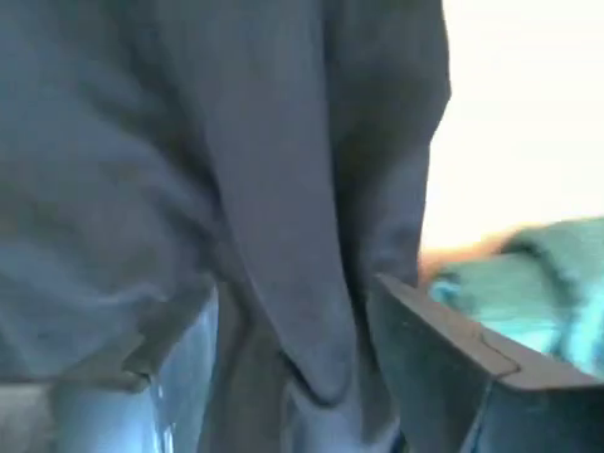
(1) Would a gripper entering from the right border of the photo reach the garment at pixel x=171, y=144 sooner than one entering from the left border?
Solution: no
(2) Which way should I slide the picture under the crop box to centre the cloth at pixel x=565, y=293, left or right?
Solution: left
